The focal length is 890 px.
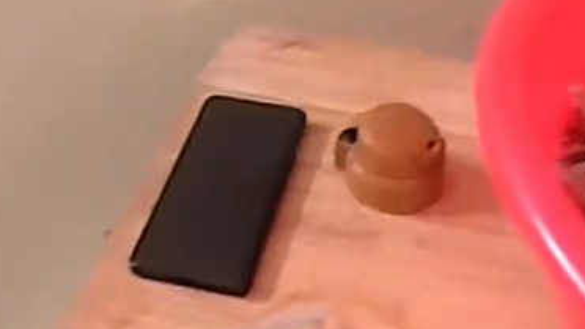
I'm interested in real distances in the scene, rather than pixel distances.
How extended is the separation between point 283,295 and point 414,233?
94 millimetres

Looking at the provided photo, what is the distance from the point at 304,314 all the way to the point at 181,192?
4.97 inches

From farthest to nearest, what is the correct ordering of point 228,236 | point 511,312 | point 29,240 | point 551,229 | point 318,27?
point 29,240
point 318,27
point 228,236
point 511,312
point 551,229

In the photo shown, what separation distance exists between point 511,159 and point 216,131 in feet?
0.922

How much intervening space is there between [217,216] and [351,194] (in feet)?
0.292

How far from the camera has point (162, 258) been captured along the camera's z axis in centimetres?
55.1

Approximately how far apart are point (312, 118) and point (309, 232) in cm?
10.5

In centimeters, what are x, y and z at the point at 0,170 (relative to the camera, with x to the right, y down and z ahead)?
(-30.5, 0.7, 93.0)

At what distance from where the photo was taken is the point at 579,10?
533 mm

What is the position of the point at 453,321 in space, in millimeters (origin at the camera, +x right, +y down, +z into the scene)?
(92, 90, 511)

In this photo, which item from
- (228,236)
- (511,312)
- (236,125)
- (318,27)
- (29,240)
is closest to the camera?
(511,312)

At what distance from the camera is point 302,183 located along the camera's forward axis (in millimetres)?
599

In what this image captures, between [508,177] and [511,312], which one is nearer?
[508,177]

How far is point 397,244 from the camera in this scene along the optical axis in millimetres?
560

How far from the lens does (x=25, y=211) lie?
94.4 cm

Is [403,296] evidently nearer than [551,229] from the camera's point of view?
No

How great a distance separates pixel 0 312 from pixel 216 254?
494 mm

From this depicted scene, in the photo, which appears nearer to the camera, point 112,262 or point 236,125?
point 112,262

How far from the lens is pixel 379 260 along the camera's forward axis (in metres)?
0.551

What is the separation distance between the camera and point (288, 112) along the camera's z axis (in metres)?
0.644

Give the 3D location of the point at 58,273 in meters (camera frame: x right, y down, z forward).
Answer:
(-0.253, 0.117, 0.965)

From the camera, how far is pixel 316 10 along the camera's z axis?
0.844 meters

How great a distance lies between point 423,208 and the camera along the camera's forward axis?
1.888 ft
